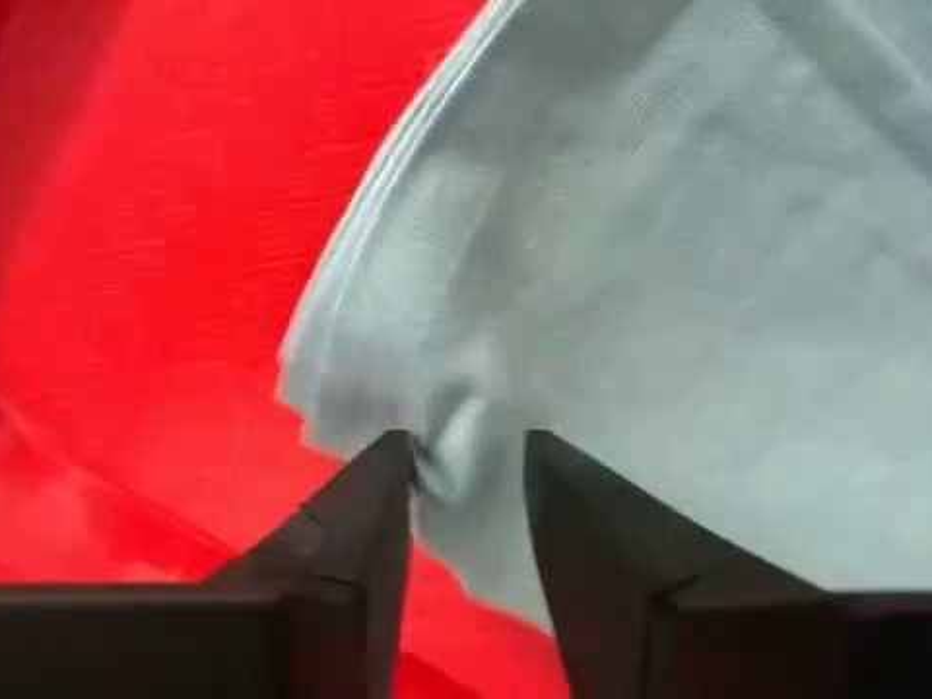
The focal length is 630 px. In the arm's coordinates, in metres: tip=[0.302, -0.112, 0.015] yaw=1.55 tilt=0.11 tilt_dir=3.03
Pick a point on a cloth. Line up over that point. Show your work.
Cloth: at (468, 457)
Where the gripper would land: (473, 452)
Gap right in the image ~ -0.001 m
Gap up in the image ~ -0.001 m
Image right, in the arm's axes = (cos(yaw), sin(yaw)) = (cos(1.55), sin(1.55)) = (0.021, 1.000)
Image up, in the arm's axes = (-sin(yaw), cos(yaw)) = (-1.000, 0.021)
Move = gap right * image right + gap up * image up = -0.001 * (0.021, 1.000) + (-0.001) * (-1.000, 0.021) = (0.001, -0.001) m
Goal = tip + move = (0.302, -0.112) + (0.001, -0.001) = (0.303, -0.113) m
Length of the move = sqrt(0.001**2 + (-0.001)**2) = 0.001 m
Lined up to begin with (within 0.02 m)? 0.001 < 0.02, so yes
